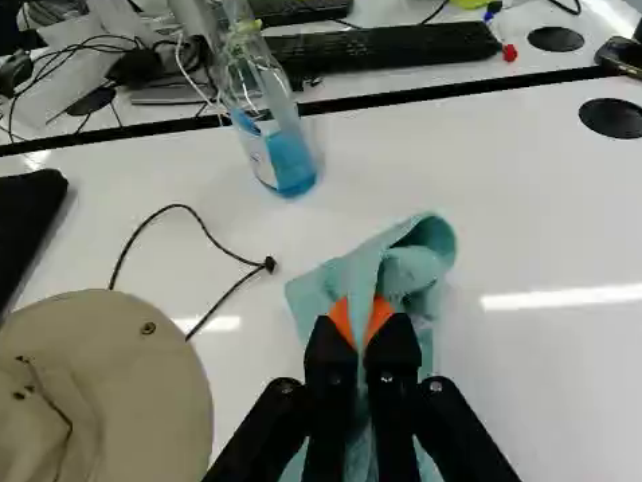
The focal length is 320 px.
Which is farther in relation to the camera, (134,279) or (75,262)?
(75,262)

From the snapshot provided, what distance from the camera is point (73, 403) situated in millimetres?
266

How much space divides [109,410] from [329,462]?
257 mm

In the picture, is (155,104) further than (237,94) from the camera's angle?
Yes

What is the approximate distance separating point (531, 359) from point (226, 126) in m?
0.507

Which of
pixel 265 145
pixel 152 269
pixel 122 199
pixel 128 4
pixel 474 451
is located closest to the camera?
pixel 474 451

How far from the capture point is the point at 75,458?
23.8cm

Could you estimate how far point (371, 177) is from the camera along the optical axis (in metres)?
0.403

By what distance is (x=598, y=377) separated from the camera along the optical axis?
0.225m

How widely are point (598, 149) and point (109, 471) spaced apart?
22.92 inches

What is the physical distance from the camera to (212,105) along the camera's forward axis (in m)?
0.545

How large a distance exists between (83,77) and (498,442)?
80.3 centimetres

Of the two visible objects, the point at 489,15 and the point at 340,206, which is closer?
the point at 340,206

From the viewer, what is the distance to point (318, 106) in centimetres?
52.0

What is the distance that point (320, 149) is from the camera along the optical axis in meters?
0.454

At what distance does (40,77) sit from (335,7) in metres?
0.552

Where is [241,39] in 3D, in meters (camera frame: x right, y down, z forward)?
(-0.069, -0.177, 0.296)

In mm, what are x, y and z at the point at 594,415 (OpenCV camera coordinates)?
(205, 131, 212)

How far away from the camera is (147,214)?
1.420 feet

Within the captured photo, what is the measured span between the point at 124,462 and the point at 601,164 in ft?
1.807

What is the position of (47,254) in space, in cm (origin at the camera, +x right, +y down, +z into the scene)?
(-32.6, 1.7, 42.2)

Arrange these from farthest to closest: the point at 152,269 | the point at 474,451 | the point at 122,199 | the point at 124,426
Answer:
the point at 122,199 > the point at 152,269 > the point at 124,426 > the point at 474,451

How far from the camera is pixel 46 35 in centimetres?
62.8
